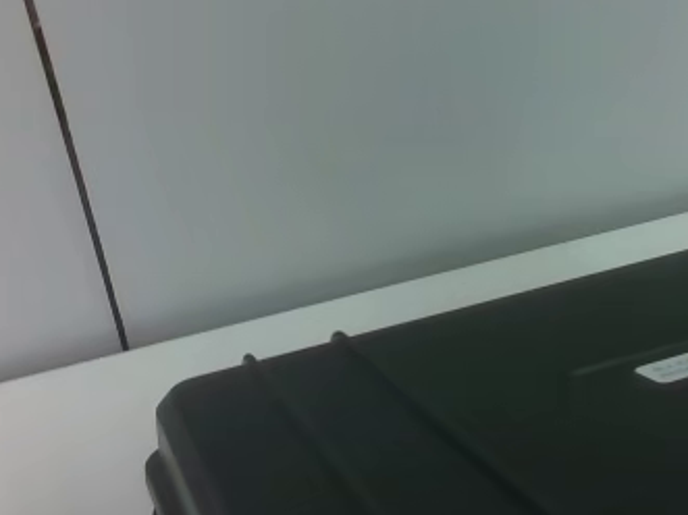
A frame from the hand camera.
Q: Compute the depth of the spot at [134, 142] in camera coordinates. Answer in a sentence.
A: The camera sees the spot at [134, 142] at a depth of 577 mm.
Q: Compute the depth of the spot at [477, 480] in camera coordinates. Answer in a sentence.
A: The camera sees the spot at [477, 480] at a depth of 378 mm.
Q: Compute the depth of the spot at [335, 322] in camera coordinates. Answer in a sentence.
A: The camera sees the spot at [335, 322] at a depth of 690 mm.
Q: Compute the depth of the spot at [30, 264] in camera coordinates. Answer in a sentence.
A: The camera sees the spot at [30, 264] at a depth of 618 mm.
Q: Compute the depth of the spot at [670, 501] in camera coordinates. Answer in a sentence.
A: The camera sees the spot at [670, 501] at a depth of 353 mm.
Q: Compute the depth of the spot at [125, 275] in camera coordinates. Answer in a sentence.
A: The camera sees the spot at [125, 275] at a depth of 645 mm.
